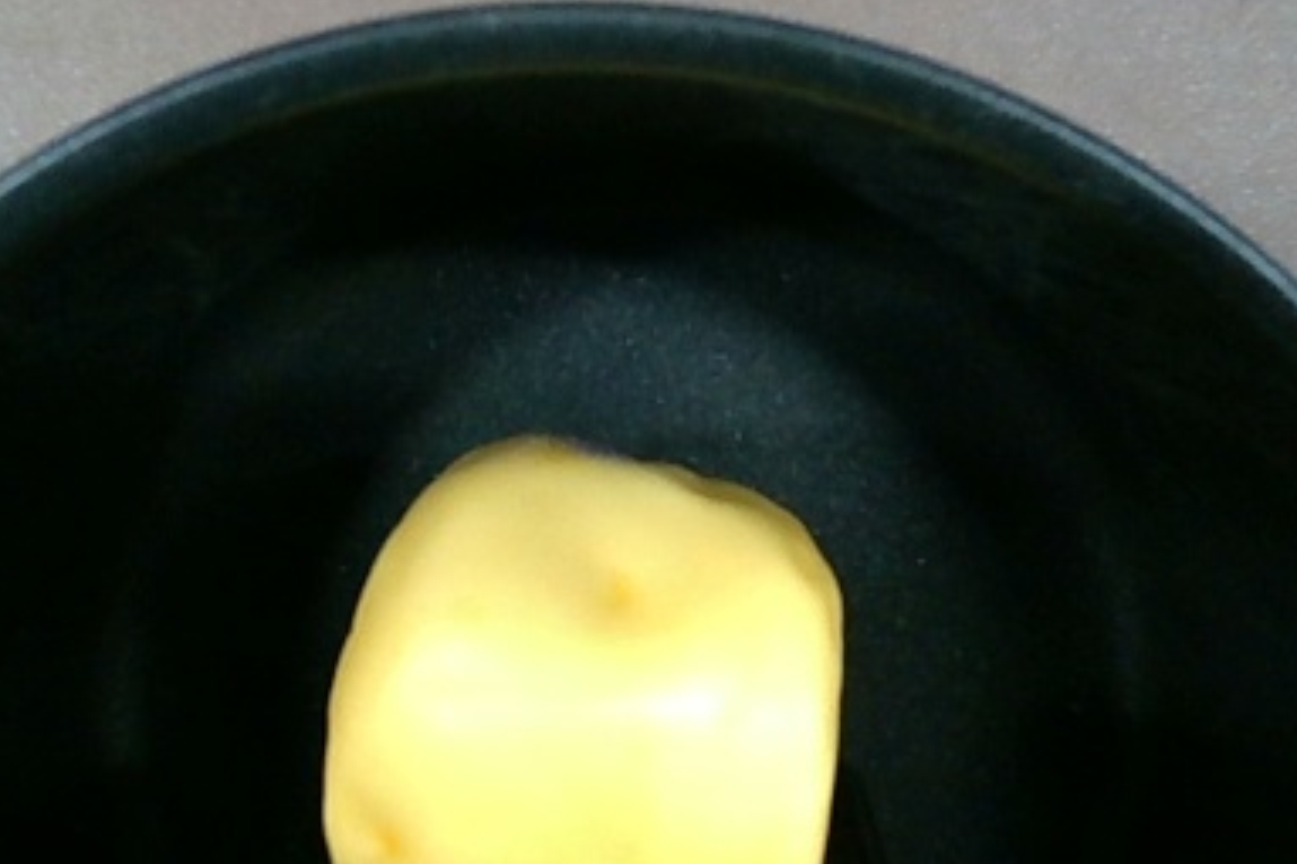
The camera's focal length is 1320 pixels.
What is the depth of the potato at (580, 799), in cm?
13.0
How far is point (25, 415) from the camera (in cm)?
14.3
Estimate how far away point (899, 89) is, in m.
0.101
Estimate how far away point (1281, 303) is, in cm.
10.4
